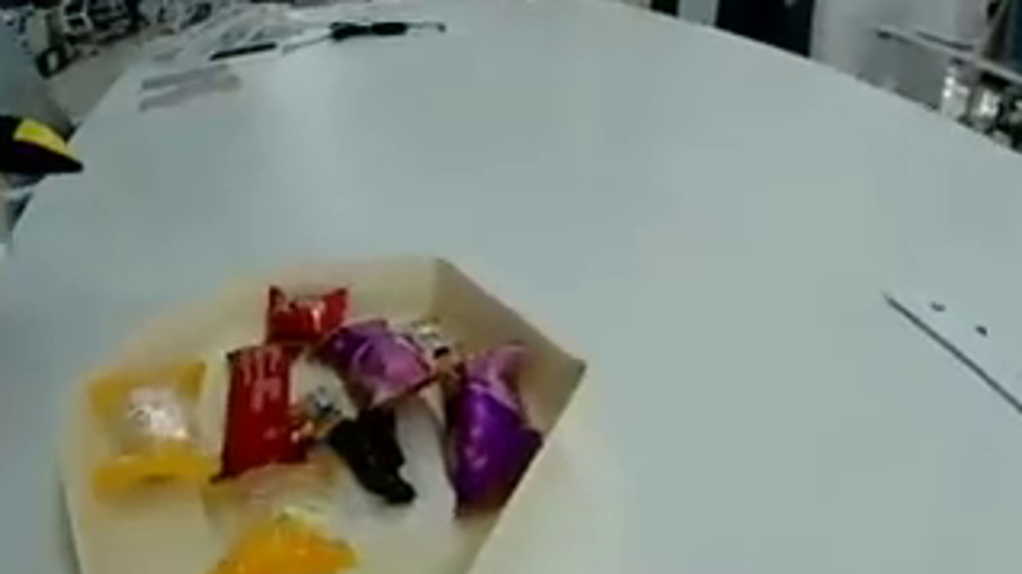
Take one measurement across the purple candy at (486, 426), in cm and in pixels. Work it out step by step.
True size ~ 3.1 cm
Edges: (446, 436), (527, 418)
Size in pixels = sqrt((527 - 446)**2 + (436 - 418)**2) = 83 px
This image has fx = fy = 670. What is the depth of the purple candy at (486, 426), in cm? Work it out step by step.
Depth = focal length * true size / size in pixels = 670 * 3.1 / 83 = 25.0 cm
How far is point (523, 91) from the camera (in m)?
0.728
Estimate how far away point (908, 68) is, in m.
2.500
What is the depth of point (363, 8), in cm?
137.1
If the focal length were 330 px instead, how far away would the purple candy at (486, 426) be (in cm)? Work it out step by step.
Depth = focal length * true size / size in pixels = 330 * 3.1 / 83 = 12.3 cm
